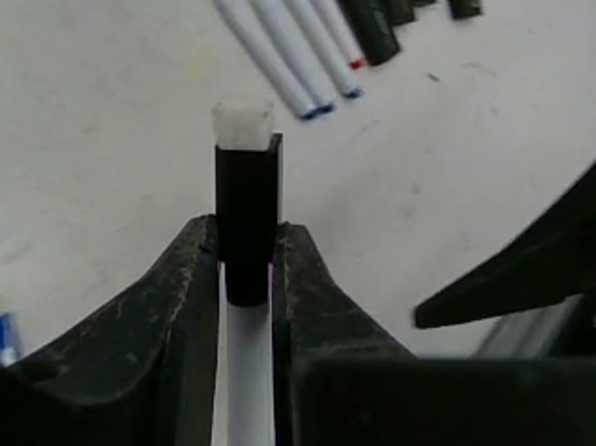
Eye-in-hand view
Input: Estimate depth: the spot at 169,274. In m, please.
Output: 0.112m
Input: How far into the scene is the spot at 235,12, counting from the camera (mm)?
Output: 356mm
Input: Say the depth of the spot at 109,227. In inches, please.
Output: 12.1in
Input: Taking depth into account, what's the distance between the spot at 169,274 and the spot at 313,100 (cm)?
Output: 28.2cm
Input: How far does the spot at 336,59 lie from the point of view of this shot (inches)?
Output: 15.3in
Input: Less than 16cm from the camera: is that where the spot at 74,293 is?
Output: No
